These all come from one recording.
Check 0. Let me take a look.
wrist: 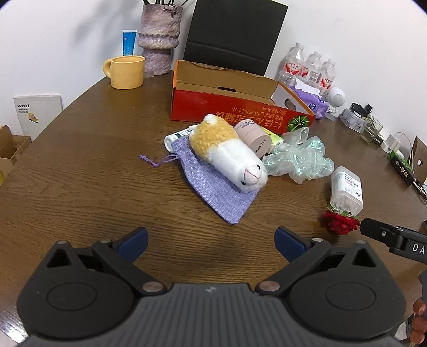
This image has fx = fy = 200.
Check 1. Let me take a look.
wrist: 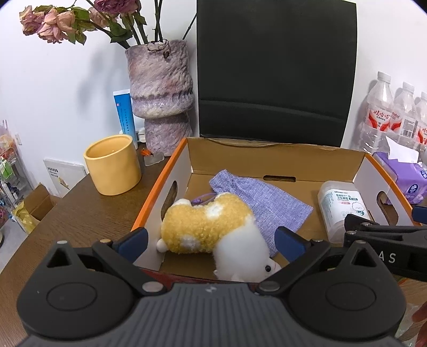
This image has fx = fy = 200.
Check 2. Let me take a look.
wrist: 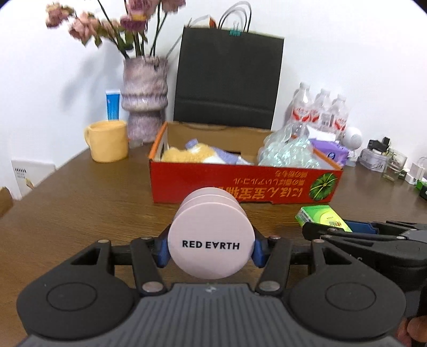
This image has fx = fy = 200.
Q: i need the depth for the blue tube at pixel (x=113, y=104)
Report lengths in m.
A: about 0.498m
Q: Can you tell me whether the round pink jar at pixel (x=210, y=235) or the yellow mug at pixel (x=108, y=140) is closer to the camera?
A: the round pink jar
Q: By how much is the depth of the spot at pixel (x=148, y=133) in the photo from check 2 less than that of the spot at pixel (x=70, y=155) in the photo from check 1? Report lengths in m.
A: 0.192m
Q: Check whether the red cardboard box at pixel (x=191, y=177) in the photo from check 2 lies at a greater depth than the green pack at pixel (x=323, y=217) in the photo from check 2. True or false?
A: true
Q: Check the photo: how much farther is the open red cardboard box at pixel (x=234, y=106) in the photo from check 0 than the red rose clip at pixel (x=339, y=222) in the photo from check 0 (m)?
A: about 0.129m
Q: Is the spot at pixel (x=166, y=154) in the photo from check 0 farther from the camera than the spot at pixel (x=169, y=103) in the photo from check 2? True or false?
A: false
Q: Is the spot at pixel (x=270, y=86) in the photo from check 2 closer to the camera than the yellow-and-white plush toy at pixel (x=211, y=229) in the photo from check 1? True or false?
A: false
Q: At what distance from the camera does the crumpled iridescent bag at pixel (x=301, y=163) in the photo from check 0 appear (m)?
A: about 0.303m
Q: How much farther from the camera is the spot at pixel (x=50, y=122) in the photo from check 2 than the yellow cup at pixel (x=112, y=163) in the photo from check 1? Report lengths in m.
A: 0.319m
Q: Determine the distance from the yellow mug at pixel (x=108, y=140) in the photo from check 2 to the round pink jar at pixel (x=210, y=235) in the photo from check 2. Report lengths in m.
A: about 0.370m
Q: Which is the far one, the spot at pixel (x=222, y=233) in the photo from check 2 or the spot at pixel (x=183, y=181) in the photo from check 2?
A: the spot at pixel (x=183, y=181) in the photo from check 2
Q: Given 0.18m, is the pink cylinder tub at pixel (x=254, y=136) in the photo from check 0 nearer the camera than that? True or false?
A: false
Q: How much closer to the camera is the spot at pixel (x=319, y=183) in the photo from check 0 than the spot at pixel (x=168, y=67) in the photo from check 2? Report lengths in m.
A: 0.175m
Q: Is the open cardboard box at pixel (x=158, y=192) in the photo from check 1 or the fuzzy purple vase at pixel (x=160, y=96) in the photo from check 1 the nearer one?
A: the open cardboard box
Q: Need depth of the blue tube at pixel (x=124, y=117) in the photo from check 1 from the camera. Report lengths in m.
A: about 0.414m
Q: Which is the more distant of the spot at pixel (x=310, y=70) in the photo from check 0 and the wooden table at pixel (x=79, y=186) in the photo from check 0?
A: the spot at pixel (x=310, y=70) in the photo from check 0
